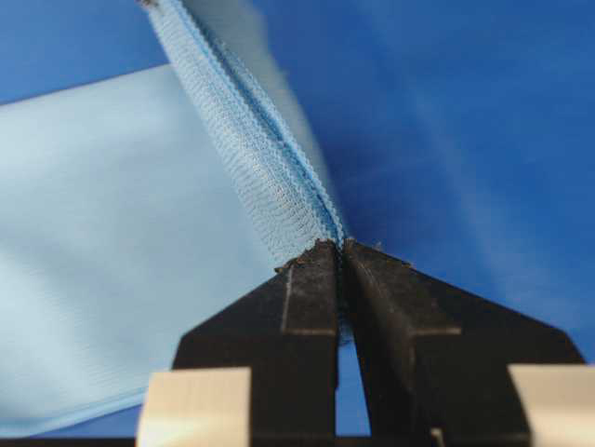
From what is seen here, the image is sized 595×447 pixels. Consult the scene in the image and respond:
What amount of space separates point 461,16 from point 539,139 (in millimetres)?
74

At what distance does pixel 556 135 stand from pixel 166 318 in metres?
0.207

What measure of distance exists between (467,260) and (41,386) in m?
0.192

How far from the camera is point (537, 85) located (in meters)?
0.304

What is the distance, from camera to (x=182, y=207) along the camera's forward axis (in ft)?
0.849

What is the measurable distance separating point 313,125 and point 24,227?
0.135m

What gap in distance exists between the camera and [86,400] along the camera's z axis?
240 mm

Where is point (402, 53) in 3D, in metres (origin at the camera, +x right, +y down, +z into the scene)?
(0.054, -0.088, 0.299)

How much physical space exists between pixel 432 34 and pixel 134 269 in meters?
0.185

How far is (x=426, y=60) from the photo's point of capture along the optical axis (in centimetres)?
30.0

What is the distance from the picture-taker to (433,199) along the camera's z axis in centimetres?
28.6

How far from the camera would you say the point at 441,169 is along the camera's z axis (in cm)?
29.0

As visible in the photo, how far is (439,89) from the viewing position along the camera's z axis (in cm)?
29.8

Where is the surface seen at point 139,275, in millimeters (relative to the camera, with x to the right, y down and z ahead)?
(-64, 18, 251)

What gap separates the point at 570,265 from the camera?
28.5 cm

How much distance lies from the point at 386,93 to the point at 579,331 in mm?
143

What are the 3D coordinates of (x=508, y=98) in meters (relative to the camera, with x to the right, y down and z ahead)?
(0.107, -0.067, 0.301)

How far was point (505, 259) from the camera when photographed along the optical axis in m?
0.283
